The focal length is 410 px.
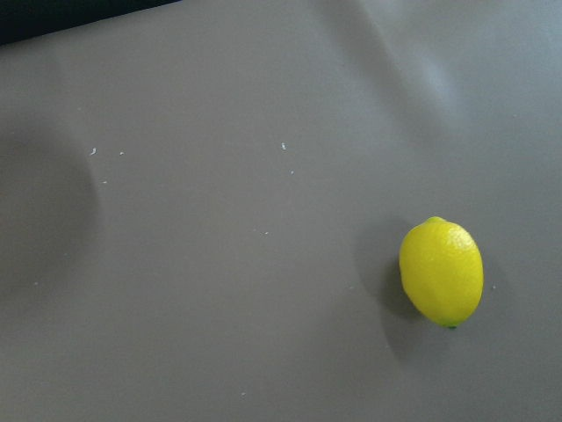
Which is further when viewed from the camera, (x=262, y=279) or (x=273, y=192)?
(x=273, y=192)

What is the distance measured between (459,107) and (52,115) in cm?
41.7

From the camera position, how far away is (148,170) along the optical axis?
38.9cm

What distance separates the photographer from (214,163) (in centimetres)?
39.6

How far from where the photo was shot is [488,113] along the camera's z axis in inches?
17.27

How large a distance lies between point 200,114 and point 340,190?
0.521 feet

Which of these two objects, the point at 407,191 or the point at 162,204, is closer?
the point at 162,204

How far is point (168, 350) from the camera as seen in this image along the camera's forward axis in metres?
0.343

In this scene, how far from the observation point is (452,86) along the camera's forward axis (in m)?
0.445

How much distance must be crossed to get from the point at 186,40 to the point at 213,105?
0.272 ft

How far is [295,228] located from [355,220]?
0.058 metres

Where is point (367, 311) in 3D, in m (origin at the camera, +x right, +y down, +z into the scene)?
(0.077, 0.088, 0.366)

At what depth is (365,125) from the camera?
0.422m

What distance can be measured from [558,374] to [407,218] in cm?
19.1

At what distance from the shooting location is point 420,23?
1.532 ft

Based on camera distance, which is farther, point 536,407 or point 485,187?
point 485,187

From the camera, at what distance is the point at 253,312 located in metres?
0.358

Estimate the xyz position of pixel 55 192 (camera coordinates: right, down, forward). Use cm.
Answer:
(-20.8, -1.9, 37.5)

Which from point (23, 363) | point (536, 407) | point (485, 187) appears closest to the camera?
point (23, 363)

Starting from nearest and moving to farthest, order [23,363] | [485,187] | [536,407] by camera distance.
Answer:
[23,363], [536,407], [485,187]

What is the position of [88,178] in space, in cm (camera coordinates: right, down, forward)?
(-18.1, -3.2, 38.2)

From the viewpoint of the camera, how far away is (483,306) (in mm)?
376

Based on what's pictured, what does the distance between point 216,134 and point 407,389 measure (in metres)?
0.293
